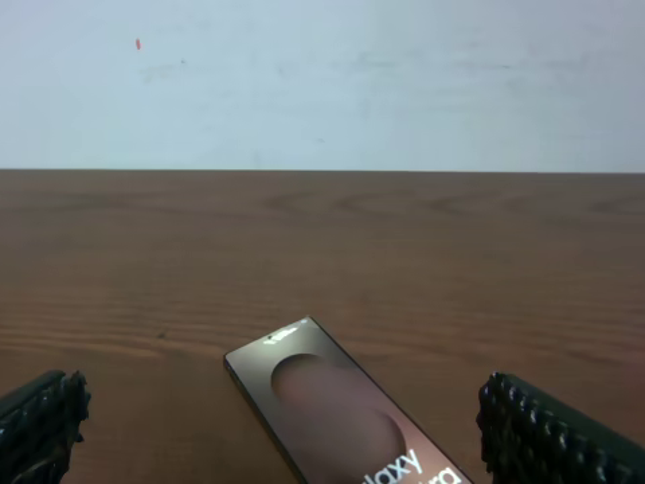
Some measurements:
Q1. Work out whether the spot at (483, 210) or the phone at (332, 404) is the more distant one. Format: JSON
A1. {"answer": "spot at (483, 210)"}

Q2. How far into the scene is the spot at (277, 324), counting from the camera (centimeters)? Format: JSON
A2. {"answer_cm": 35.0}

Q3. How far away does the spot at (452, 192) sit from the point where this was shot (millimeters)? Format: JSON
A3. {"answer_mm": 571}

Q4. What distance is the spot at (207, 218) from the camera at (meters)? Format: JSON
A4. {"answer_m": 0.491}

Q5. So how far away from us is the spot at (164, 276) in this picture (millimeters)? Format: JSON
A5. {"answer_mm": 395}

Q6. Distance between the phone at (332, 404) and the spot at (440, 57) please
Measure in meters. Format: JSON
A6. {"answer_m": 0.451}

